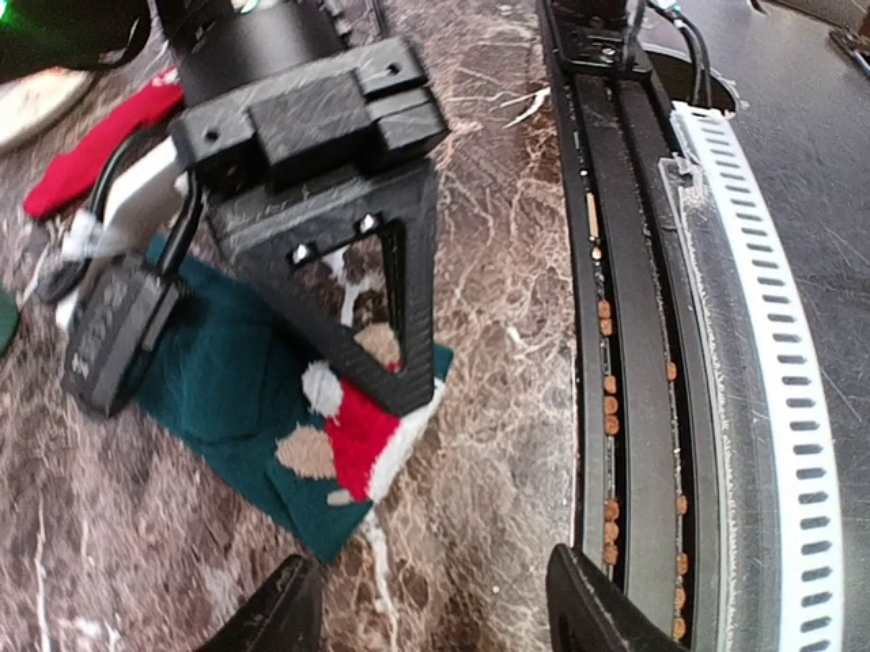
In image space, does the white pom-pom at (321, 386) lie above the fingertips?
yes
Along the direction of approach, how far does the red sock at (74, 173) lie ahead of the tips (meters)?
0.237 meters
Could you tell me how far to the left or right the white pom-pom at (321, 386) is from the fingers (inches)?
1.4 inches left
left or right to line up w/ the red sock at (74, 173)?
left
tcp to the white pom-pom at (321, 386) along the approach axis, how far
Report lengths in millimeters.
70 millimeters
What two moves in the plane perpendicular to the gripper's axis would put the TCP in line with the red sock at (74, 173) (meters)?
0.269 meters left, 0.081 meters up
